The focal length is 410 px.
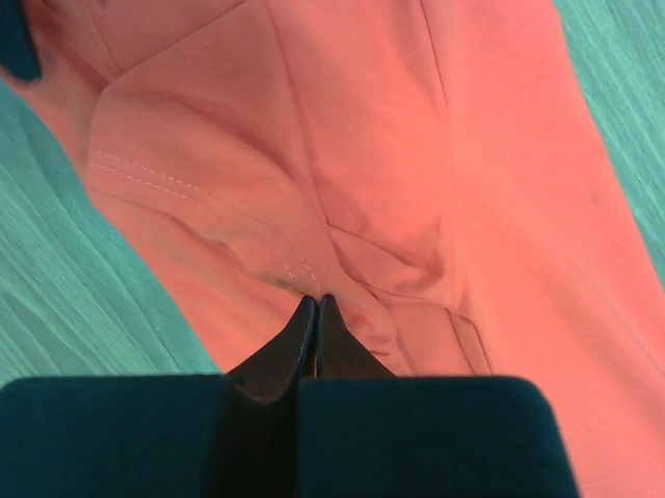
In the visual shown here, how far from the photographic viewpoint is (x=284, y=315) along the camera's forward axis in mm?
204

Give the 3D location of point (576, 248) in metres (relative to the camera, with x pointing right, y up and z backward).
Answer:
(0.125, 0.002, -0.210)

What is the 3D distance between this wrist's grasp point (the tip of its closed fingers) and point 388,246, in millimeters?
68

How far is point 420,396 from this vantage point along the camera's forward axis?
33 mm

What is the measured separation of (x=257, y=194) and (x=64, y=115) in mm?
104

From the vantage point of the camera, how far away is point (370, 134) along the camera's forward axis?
0.199m

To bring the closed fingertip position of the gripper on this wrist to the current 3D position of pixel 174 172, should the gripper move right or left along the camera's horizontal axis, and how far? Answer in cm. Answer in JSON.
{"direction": "left", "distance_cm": 6.4}

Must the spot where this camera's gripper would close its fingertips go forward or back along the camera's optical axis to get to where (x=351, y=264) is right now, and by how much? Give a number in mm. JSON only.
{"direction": "forward", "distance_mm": 56}

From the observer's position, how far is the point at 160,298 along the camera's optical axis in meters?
0.215

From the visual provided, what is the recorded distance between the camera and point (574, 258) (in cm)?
21.1

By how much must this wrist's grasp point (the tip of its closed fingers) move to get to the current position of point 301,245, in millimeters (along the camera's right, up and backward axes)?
(-8, 22, -11)

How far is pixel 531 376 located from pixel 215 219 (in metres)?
0.185

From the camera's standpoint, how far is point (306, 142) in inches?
7.79

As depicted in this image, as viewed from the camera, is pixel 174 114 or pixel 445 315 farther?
pixel 445 315

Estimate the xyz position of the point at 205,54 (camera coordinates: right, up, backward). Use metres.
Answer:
(-0.058, 0.089, -0.184)

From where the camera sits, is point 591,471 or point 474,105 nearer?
point 474,105

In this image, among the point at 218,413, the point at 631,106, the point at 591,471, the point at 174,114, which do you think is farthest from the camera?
the point at 591,471

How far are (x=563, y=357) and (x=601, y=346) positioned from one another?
0.069 feet

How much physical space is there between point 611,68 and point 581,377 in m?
0.161

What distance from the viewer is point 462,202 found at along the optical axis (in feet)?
0.666

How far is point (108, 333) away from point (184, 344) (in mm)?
41

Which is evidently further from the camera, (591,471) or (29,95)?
(591,471)

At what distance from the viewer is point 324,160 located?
0.657ft

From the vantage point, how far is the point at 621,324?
21.9cm

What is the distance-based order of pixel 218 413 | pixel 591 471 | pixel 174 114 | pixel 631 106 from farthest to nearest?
pixel 591 471
pixel 631 106
pixel 174 114
pixel 218 413

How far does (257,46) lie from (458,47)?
93 mm

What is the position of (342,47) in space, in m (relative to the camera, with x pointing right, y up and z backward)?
(0.004, 0.095, -0.190)
